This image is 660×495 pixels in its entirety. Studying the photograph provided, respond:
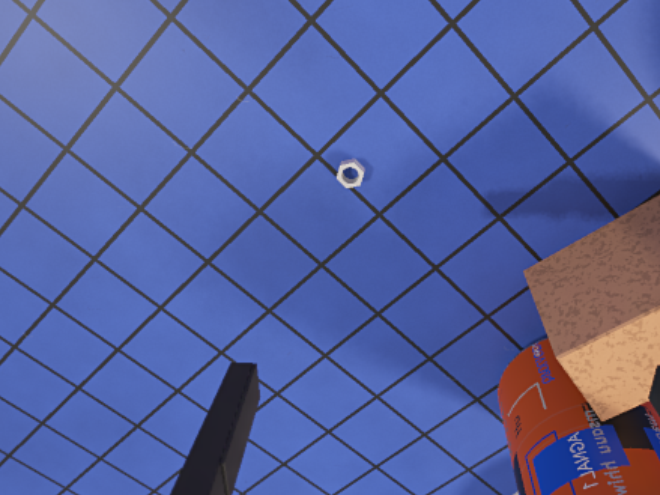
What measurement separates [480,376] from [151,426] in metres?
0.170

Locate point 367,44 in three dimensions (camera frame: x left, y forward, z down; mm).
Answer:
(-14, 199, -72)

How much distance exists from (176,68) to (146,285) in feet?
0.321

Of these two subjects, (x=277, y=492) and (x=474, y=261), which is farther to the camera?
(x=277, y=492)

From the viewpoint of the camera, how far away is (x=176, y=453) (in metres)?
0.308

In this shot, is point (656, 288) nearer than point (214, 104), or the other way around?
point (656, 288)

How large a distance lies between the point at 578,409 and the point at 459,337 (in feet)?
0.209

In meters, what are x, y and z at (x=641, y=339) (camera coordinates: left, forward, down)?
(-0.102, 0.175, 0.030)

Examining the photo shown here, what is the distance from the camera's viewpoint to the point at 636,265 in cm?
18.9

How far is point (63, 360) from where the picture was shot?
0.934 ft

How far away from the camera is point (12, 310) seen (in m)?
0.273

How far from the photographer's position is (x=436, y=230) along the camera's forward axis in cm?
23.0

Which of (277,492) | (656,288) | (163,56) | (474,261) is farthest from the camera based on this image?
(277,492)

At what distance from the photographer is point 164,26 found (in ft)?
0.672

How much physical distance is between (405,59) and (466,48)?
0.073 ft

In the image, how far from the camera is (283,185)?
228 millimetres

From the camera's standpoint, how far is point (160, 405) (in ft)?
0.960
